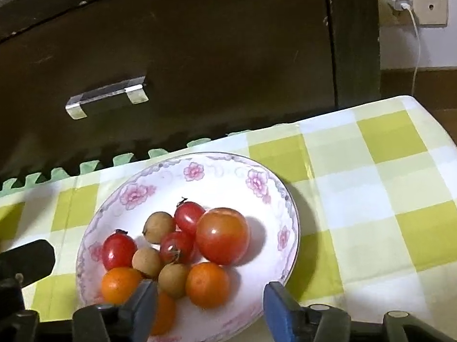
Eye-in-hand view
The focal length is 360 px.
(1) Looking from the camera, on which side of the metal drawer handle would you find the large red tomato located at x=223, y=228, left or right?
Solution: Right
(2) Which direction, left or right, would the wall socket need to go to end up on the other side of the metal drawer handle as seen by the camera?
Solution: Left
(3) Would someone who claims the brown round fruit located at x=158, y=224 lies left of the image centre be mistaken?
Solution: No
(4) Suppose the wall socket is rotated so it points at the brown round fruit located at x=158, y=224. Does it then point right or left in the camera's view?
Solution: Left
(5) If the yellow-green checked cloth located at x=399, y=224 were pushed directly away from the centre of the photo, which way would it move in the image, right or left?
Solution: Right
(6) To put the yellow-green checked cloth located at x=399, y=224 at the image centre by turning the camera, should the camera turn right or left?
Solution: Right
